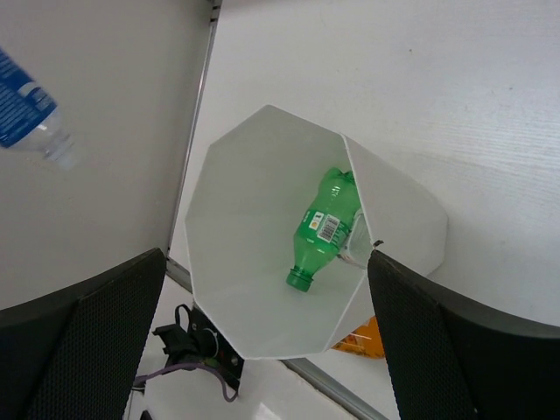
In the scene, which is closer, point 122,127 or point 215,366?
point 215,366

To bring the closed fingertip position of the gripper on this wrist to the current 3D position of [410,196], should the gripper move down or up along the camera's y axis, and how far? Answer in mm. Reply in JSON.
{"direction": "up", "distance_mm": 35}

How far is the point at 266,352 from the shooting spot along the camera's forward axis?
0.29 m

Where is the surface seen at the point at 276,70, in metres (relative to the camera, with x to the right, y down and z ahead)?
(-0.007, -0.287, 0.677)

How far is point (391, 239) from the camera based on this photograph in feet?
0.86

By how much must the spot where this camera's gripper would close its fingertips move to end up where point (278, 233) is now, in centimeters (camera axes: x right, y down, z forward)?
(0.4, 0.7, 29.6)

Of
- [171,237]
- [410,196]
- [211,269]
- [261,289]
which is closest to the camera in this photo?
[410,196]

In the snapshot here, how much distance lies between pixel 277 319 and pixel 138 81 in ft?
2.31

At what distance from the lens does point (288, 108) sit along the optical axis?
2.153 ft

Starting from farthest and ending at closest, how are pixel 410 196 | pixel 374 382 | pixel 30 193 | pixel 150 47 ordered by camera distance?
pixel 150 47
pixel 30 193
pixel 374 382
pixel 410 196

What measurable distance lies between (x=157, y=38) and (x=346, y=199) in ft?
2.21

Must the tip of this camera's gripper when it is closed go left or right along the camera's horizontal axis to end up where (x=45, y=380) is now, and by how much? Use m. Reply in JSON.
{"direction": "left", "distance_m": 0.045}

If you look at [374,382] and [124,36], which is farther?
[124,36]

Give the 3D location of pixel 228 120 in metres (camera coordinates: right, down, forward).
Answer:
(-0.116, -0.214, 0.772)

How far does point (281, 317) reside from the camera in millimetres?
362

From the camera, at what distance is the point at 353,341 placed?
0.47 meters

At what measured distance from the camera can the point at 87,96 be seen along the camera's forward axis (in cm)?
73.9

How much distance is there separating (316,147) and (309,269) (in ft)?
0.48

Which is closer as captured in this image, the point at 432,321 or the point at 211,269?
the point at 432,321

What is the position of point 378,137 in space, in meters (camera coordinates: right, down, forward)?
(0.152, -0.120, 0.530)

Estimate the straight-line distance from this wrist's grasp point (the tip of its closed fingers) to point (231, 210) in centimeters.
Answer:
25.3

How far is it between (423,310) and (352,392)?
20.83 inches

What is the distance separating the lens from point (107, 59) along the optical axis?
0.74m

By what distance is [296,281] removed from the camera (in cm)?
41.3

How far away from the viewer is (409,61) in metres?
0.50

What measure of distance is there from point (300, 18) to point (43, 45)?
50.1cm

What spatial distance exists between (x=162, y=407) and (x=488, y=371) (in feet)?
3.39
